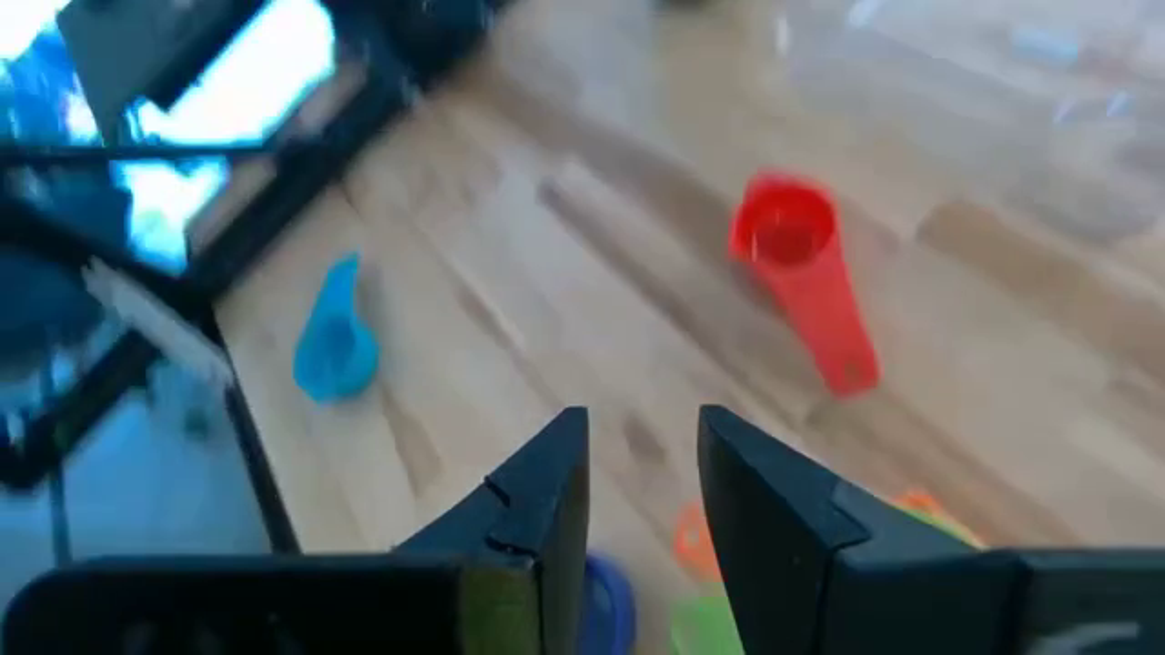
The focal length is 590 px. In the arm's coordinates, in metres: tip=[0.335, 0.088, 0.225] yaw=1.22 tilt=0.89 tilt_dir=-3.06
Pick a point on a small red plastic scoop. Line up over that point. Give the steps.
Small red plastic scoop: pixel (787, 244)
Going straight down, the gripper lands at: (825, 534)
Gap right in the image ≈ 0.004 m
Gap up in the image ≈ 0.170 m
Image right, in the arm's axes = (cos(yaw), sin(yaw)) = (cos(1.22), sin(1.22)) = (0.344, 0.939)
Image up, in the arm's axes = (-sin(yaw), cos(yaw)) = (-0.939, 0.344)
Move = gap right * image right + gap up * image up = 0.004 * (0.344, 0.939) + 0.170 * (-0.939, 0.344) = (-0.158, 0.062) m
Goal = tip + move = (0.335, 0.088) + (-0.158, 0.062) = (0.177, 0.150) m
Length of the move = sqrt((-0.158)^2 + 0.062^2) = 0.170 m
Lined up already (within 0.02 m)? 0.170 >= 0.02, so no
